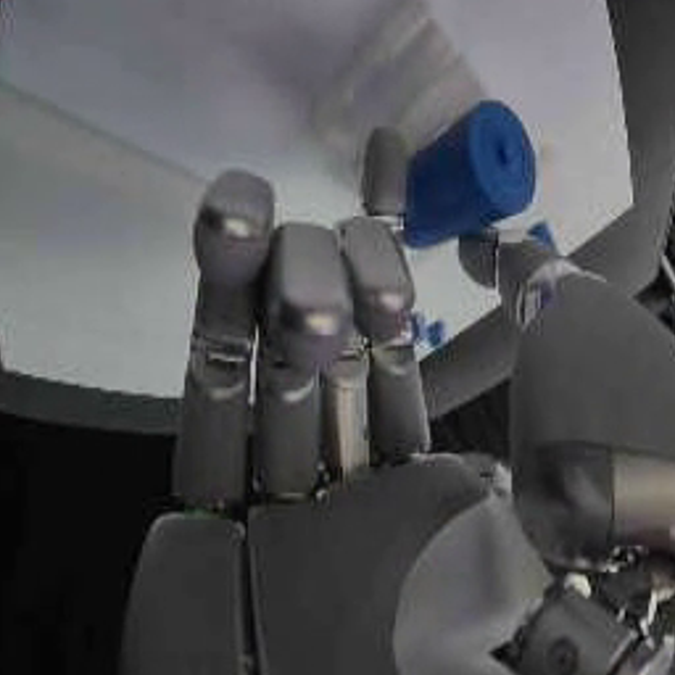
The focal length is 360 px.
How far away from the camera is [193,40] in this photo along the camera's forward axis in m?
0.095

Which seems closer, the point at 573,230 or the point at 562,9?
the point at 562,9

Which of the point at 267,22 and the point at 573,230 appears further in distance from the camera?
the point at 573,230

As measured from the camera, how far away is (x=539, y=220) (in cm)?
21.3

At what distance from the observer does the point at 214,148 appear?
0.431 ft

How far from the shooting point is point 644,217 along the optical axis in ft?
0.871

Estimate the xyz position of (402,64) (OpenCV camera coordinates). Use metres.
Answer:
(0.020, -0.076, 0.106)

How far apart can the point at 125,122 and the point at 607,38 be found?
211 mm

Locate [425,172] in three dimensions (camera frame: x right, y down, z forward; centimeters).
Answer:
(3.1, -4.8, 12.0)

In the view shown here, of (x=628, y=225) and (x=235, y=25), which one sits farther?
(x=628, y=225)

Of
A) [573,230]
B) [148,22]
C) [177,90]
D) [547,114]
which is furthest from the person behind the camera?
[573,230]

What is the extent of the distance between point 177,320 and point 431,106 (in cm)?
18.2

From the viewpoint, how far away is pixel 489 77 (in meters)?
0.121

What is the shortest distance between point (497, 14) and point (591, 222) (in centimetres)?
21.8

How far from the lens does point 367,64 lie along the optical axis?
0.104 m

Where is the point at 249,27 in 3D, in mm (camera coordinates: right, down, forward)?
(-33, -77, 96)

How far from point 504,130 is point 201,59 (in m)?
0.105

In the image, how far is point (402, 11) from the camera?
0.095 m

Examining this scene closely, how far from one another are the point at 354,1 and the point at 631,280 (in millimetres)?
566

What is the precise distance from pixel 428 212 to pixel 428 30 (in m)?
0.054

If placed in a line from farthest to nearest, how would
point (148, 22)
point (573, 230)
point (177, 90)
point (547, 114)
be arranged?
point (573, 230) → point (547, 114) → point (177, 90) → point (148, 22)

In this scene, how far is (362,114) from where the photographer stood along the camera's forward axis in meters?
0.119

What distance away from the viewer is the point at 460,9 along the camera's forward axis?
3.80 inches
